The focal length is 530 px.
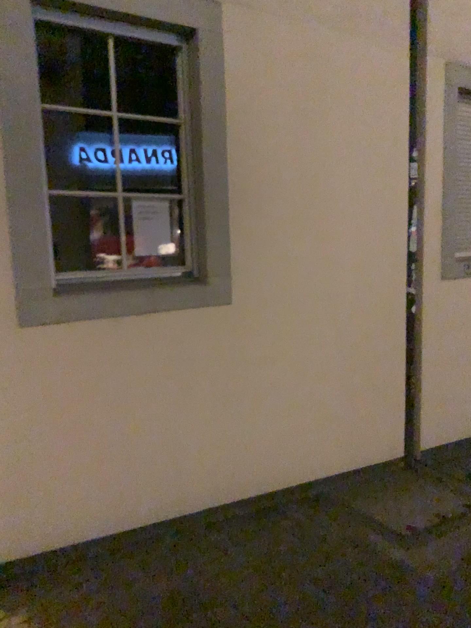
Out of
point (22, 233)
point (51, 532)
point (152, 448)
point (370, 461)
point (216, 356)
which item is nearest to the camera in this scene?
point (22, 233)

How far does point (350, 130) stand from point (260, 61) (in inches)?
30.0

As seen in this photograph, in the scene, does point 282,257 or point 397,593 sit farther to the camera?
point 282,257

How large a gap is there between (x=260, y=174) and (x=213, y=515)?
6.31 ft

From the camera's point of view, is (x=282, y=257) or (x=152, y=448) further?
(x=282, y=257)

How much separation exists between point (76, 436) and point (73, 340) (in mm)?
449

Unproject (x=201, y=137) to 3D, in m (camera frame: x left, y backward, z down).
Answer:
(0.17, -2.70, -0.87)

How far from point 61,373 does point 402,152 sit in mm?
2660

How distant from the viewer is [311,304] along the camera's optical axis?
3.22 metres

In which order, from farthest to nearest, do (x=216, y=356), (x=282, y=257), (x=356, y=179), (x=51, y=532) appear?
1. (x=356, y=179)
2. (x=282, y=257)
3. (x=216, y=356)
4. (x=51, y=532)

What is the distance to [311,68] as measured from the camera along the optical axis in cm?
305

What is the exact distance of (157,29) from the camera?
2578 millimetres

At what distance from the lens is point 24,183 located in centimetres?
222

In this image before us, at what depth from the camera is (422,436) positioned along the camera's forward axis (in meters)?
3.99

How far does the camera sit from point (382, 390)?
12.1 feet

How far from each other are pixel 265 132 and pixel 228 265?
77 cm

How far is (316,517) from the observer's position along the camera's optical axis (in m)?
3.00

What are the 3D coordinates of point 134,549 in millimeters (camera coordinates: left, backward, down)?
(485, -2559, 1181)

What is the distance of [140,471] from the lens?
8.70 ft

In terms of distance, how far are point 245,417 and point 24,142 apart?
1811mm

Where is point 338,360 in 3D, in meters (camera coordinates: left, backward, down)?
(-0.67, -3.40, 0.35)

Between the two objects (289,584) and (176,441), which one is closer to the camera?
(289,584)

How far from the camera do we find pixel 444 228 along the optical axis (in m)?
3.83
